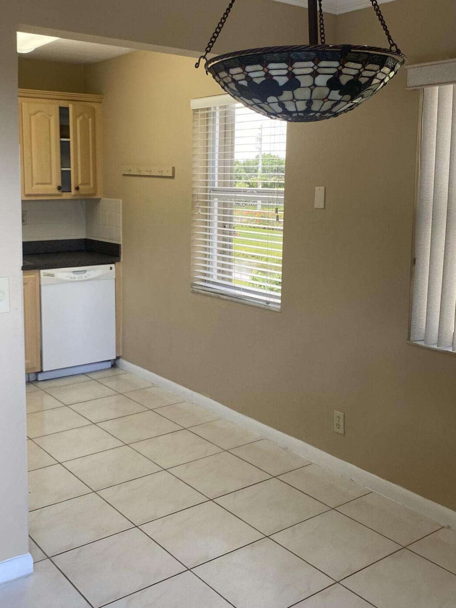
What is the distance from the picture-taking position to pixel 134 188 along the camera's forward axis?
16.3 ft

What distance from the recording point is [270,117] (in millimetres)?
1323

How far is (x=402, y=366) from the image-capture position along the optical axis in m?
3.17

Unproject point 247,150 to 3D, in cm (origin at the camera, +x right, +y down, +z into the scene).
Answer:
(12, -93, 397)

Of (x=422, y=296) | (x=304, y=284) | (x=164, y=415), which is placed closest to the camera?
(x=422, y=296)

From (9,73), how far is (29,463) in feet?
6.94

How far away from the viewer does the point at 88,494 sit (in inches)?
130

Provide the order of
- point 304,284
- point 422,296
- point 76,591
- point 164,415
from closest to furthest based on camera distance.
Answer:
point 76,591 → point 422,296 → point 304,284 → point 164,415

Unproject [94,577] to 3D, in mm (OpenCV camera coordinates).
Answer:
(-520, 1060, 2648)

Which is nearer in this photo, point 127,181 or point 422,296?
point 422,296

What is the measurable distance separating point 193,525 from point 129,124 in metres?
3.07

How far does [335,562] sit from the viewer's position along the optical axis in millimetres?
2783

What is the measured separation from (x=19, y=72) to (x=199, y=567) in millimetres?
4095

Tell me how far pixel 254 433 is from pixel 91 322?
1703 mm

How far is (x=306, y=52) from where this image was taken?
1094 mm

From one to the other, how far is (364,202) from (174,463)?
5.63 ft

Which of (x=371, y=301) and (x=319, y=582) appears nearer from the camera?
(x=319, y=582)

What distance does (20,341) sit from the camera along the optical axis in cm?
257

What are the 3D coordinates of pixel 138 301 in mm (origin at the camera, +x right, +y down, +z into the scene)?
(-681, -19, 5059)

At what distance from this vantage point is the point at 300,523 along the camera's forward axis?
10.1ft

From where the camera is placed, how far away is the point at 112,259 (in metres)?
5.17

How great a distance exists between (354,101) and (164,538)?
7.36 feet

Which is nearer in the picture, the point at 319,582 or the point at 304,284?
the point at 319,582
